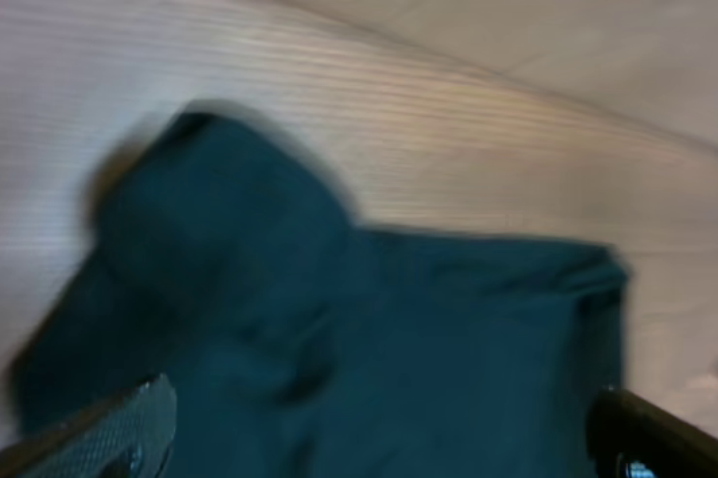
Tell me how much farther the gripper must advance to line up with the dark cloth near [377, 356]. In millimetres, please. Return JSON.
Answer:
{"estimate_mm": 194}
